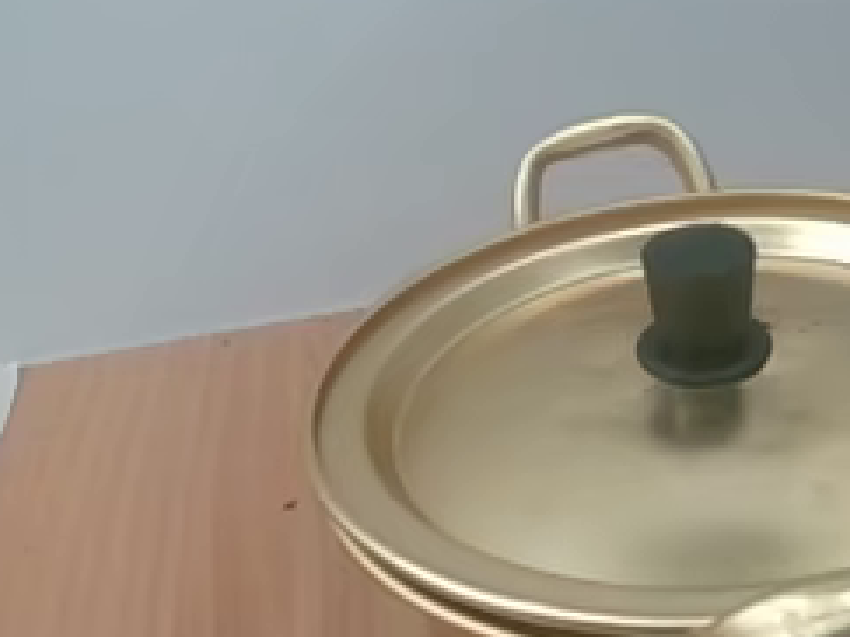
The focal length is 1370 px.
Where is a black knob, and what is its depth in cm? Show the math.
Position in the image: (704, 341)
Edges: (704, 225), (704, 386)
Apparent size = 386 − 225 = 161 px
Actual size ≈ 3.2 cm
Distance from the camera = focal length × actual size / apparent size = 1370 × 3.2 / 161 = 27.2 cm
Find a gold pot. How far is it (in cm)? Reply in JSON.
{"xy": [729, 477], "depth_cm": 25.4}
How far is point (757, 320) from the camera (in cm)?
29.3
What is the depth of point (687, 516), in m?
0.246
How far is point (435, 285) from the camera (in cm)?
33.4
